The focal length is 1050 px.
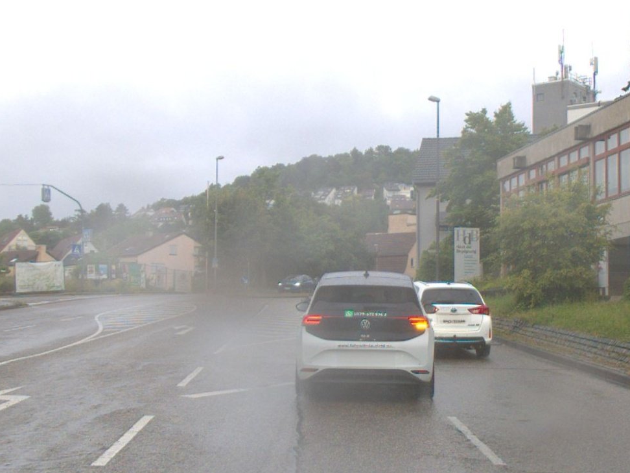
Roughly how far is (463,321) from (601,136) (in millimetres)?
23114

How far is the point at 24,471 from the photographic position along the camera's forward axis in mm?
8199

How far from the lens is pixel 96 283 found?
231 ft

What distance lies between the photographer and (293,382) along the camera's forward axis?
48.6 feet

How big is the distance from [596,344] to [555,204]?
359 inches

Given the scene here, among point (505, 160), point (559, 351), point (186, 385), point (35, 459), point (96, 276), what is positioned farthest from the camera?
point (96, 276)

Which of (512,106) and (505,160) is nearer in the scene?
(505,160)

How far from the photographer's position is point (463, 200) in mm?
59796

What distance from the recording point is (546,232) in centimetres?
2722

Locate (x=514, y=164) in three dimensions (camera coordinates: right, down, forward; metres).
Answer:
(9.37, -3.23, 49.05)

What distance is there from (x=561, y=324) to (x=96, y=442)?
1515cm

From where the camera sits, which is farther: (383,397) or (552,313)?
(552,313)

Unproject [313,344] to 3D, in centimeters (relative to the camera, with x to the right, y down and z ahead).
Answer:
(-2, 122, 1242)

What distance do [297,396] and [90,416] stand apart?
2.47 metres

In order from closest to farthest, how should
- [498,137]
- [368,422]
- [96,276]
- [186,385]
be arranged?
[368,422]
[186,385]
[498,137]
[96,276]

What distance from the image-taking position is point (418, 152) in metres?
74.9

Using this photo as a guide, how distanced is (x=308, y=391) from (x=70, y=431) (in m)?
3.08

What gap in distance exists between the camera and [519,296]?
28425 millimetres

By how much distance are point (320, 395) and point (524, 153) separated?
3776 cm

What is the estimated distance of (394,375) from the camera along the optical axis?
1230 cm

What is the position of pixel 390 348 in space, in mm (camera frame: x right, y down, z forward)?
(890, 1259, 12292)

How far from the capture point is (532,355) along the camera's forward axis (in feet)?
65.3

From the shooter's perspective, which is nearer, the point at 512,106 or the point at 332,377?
the point at 332,377
